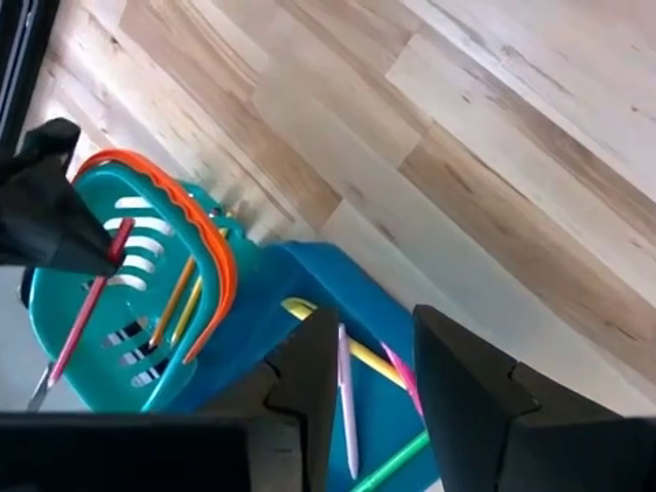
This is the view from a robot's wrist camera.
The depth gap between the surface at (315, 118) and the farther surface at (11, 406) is 215.9 centimetres.
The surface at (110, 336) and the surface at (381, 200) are 32.2 centimetres apart.
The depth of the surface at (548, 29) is 25.9 centimetres.
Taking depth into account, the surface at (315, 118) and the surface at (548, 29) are 16.9 centimetres apart.
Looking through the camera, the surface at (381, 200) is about 33.1 centimetres away.
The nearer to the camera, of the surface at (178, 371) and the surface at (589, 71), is the surface at (589, 71).
